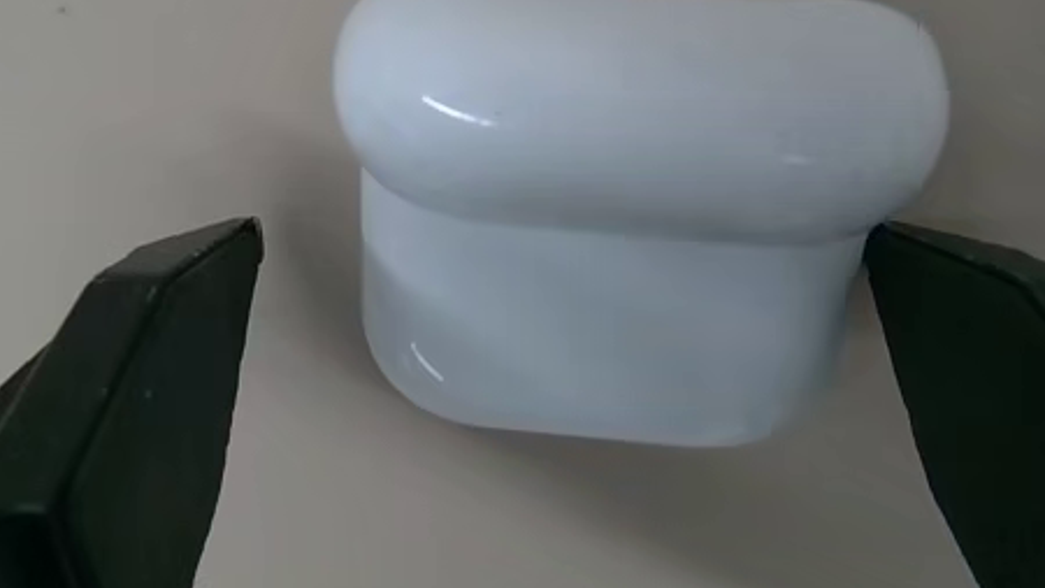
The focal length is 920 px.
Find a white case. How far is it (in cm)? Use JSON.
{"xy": [637, 214], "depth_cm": 8.0}
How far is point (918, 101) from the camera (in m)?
0.074
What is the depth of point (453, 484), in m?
0.106
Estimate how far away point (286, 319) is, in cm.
10.5
